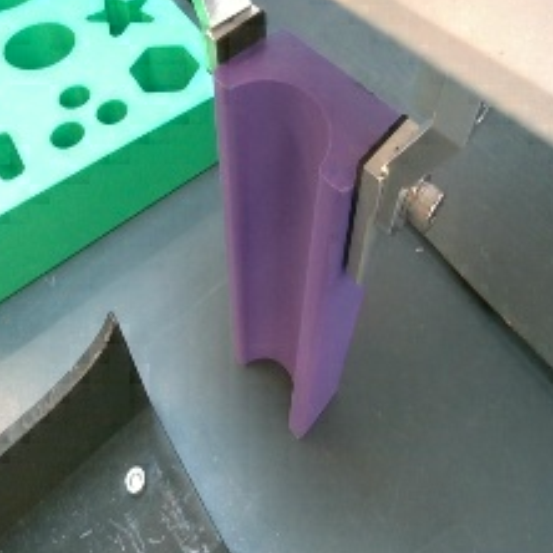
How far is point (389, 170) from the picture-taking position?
104 mm

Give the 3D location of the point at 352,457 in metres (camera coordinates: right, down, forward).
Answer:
(0.044, 0.078, 0.224)

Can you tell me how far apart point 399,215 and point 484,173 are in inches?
7.64

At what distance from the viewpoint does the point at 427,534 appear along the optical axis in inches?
8.18

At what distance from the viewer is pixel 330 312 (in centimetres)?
14.9

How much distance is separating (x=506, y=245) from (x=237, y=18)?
0.22 meters

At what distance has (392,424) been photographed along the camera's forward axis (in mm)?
233

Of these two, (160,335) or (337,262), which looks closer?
(337,262)

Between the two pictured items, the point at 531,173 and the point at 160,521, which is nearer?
the point at 160,521

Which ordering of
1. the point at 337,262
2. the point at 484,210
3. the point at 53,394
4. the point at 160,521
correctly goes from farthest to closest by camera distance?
the point at 484,210 > the point at 160,521 > the point at 53,394 > the point at 337,262

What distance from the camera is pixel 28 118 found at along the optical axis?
263 millimetres

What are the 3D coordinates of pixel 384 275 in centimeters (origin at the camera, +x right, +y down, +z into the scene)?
(7.9, -0.1, 28.1)

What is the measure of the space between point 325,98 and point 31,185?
20.0 cm

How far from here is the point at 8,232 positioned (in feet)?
0.77

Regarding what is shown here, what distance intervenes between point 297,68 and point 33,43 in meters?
0.30

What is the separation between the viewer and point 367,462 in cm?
22.3

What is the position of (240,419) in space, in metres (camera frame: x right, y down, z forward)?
(-0.021, 0.063, 0.231)

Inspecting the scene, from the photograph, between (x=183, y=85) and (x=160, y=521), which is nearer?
(x=160, y=521)

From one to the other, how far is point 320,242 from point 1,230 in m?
0.21

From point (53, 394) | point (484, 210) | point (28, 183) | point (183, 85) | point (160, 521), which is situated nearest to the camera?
point (53, 394)

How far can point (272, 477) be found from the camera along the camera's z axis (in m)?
0.22

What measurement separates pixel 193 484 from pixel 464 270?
20.9 centimetres

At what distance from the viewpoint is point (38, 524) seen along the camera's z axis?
0.20 meters
